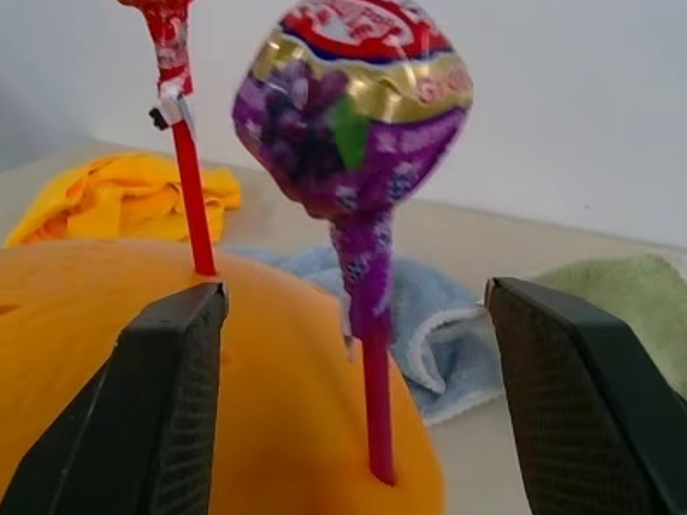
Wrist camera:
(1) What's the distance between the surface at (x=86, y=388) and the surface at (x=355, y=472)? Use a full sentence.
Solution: Going straight from the surface at (x=86, y=388) to the surface at (x=355, y=472) covers 0.064 meters.
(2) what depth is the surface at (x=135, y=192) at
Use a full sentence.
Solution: The surface at (x=135, y=192) lies at roughly 0.540 meters from the camera.
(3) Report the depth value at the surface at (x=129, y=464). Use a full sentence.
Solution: The image puts the surface at (x=129, y=464) at a depth of 0.062 meters.
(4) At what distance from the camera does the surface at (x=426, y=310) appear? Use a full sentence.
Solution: The depth at the surface at (x=426, y=310) is 0.378 meters.
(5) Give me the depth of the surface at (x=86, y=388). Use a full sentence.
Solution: The distance between the lens and the surface at (x=86, y=388) is 0.071 meters.
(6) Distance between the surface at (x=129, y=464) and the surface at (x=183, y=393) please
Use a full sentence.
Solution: The vector from the surface at (x=129, y=464) to the surface at (x=183, y=393) has a length of 0.012 meters.
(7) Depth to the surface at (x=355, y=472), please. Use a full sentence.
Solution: The surface at (x=355, y=472) appears at a camera distance of 0.122 meters.
